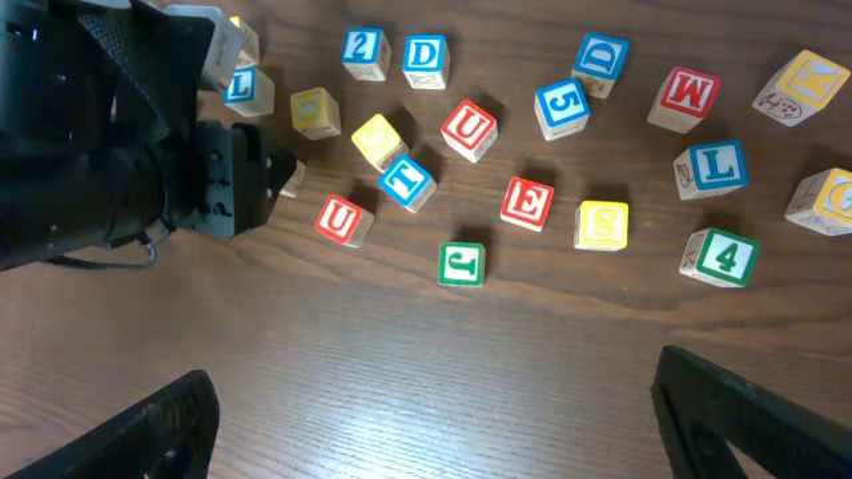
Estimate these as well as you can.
**Question:** What width must the gripper clear to close on the red-faced cube at column 469, row 131? [cm] Format: JSON
**Answer:** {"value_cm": 3.6}

**Question:** What width must the gripper clear to close on the yellow cube at column 602, row 214? [cm] Format: JSON
**Answer:** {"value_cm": 3.3}

**Question:** Estimate how far from the lens the green-faced cube at column 720, row 254 is. [cm] Format: JSON
**Answer:** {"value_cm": 26.9}

